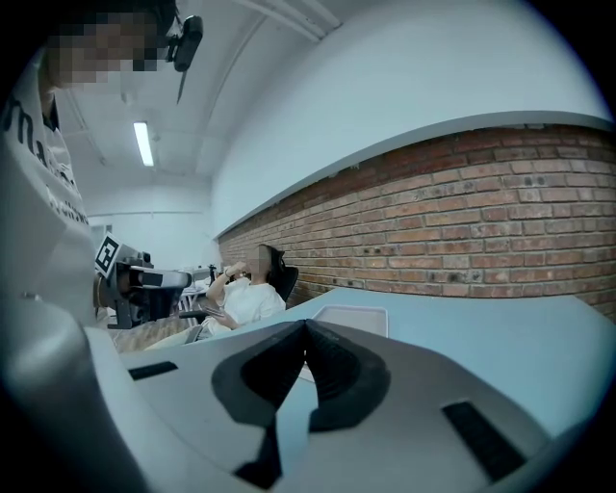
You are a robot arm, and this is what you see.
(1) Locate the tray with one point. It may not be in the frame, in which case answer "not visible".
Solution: 354,320
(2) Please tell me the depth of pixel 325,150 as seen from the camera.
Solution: 0.69 meters
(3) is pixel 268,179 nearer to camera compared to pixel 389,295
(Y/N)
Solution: N
